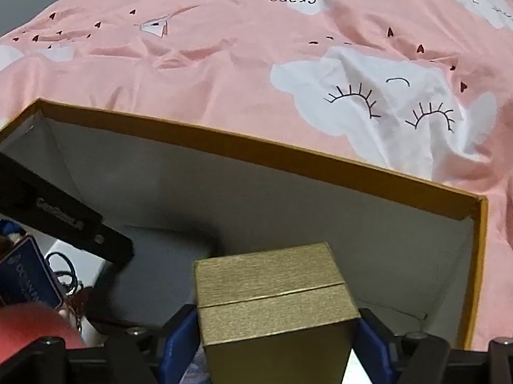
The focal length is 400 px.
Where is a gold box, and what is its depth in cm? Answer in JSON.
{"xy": [277, 314], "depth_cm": 13.5}
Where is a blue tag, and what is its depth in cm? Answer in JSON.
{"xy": [22, 279], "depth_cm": 19.8}
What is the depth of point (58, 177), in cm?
28.9
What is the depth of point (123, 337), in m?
0.097
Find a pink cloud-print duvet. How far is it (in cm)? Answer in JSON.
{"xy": [446, 76], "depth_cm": 38.7}
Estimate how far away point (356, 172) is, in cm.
18.5
